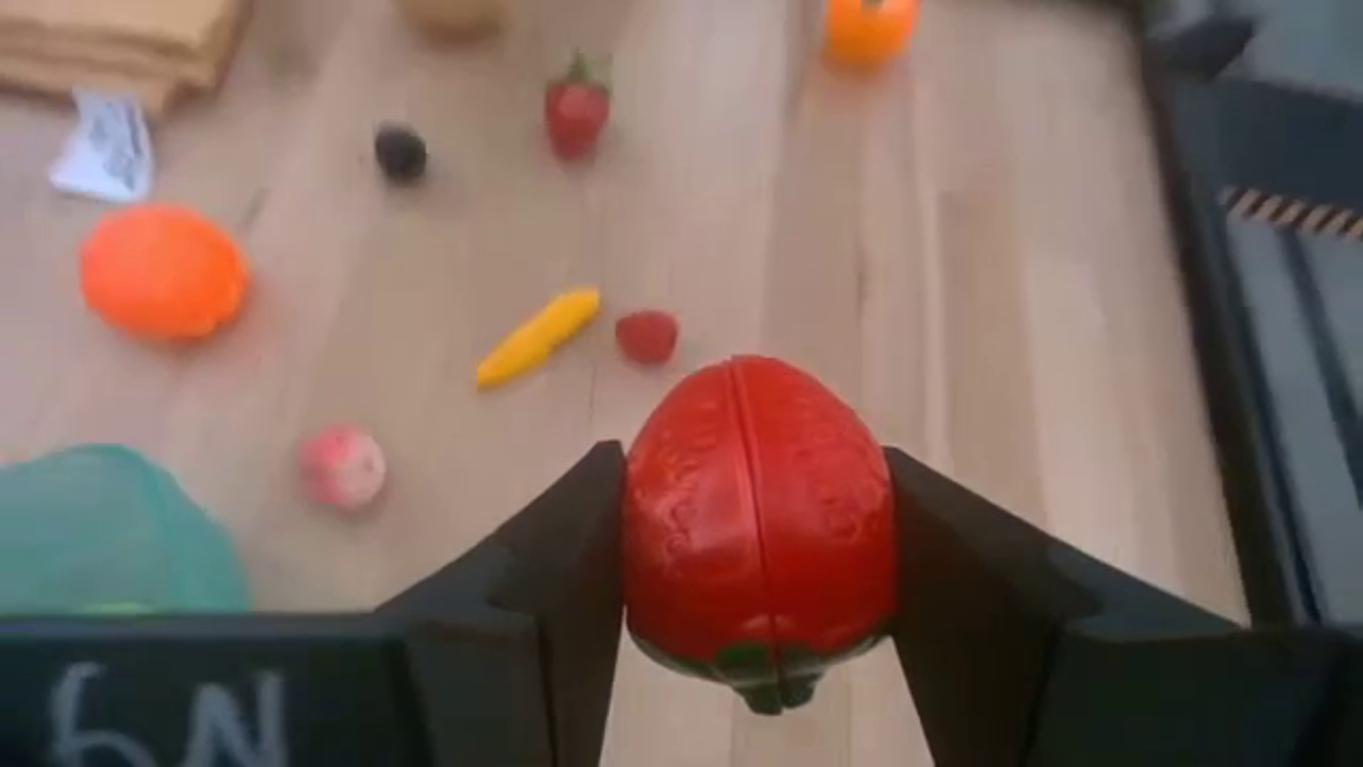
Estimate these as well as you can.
The span of the red strawberry at pixel (580, 94) from edge to edge is 3 centimeters.
The estimated distance from the red fruit at pixel (646, 329) to the red strawberry at pixel (580, 94) is 12 centimeters.
The breadth of the red fruit at pixel (646, 329) is about 3 centimeters.
In camera coordinates, the red fruit at pixel (646, 329) has a depth of 30 centimeters.
Seen from the camera, the red strawberry at pixel (580, 94) lies at a depth of 33 centimeters.
